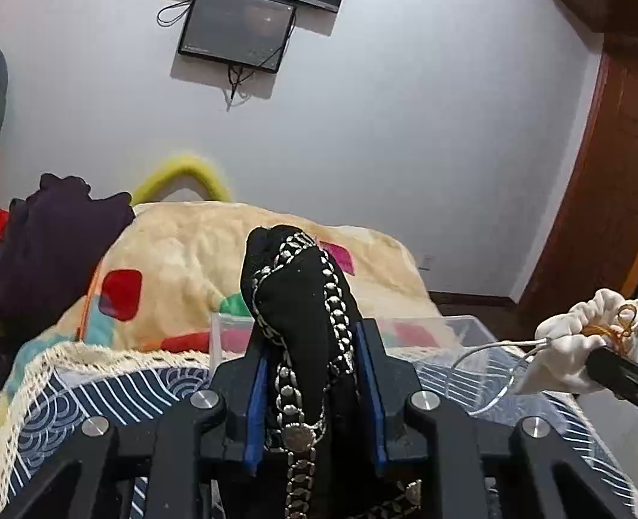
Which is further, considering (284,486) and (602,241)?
(602,241)

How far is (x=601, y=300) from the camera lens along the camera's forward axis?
0.544 feet

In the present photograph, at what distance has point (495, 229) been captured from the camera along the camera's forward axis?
203.4cm

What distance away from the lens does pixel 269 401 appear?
0.095m

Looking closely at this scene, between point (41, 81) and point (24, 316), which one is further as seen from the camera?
point (41, 81)

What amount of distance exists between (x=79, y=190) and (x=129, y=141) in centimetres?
70.2

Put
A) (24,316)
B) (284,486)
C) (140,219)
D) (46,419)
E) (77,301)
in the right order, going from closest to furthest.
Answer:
(284,486) < (46,419) < (24,316) < (77,301) < (140,219)

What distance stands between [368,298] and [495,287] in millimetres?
1891

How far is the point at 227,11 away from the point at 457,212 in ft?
4.931

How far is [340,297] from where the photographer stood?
0.118 metres

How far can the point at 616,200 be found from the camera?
1.588 meters

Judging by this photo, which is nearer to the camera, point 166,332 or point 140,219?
point 166,332

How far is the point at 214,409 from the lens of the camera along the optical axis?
0.077m

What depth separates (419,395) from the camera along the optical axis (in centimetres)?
8.0

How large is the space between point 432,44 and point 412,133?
444 mm

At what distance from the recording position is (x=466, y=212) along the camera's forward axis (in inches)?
75.27

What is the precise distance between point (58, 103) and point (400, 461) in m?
1.641

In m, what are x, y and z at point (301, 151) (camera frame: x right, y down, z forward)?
(-0.076, -0.460, 1.519)

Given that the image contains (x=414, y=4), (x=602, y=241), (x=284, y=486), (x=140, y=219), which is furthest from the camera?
(x=602, y=241)

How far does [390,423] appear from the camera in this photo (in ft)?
0.246

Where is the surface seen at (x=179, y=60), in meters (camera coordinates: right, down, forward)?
(-0.544, -0.767, 1.205)

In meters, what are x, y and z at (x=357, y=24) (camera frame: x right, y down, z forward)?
(0.163, -0.981, 1.315)

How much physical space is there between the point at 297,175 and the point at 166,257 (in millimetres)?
1028
